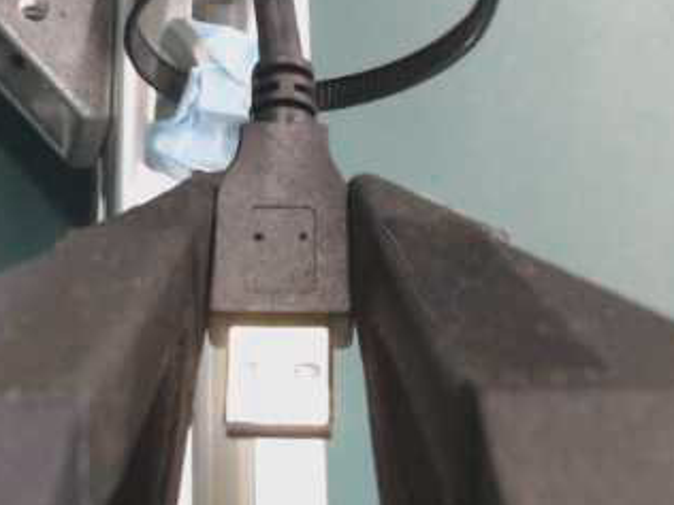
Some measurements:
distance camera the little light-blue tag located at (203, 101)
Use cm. 18.6
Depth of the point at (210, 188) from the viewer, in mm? 154
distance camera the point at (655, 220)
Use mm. 249
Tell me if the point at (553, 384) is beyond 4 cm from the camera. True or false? true
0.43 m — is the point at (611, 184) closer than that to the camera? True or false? true
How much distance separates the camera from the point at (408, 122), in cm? 24.0
